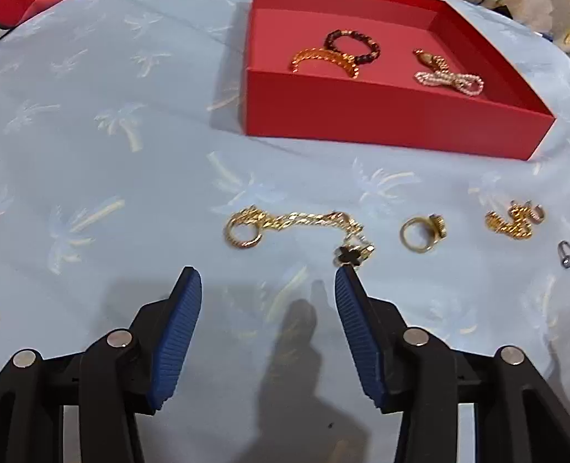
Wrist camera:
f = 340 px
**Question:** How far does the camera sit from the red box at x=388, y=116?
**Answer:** Approx. 7.7 inches.

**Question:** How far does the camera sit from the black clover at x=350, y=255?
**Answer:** Approx. 6.4 inches.

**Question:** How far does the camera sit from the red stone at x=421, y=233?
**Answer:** Approx. 7.1 inches.

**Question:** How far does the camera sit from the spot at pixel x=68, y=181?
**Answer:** Approx. 6.7 inches.

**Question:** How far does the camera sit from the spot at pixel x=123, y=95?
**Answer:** Approx. 8.7 inches.

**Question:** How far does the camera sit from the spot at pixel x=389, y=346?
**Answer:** Approx. 3.2 inches.

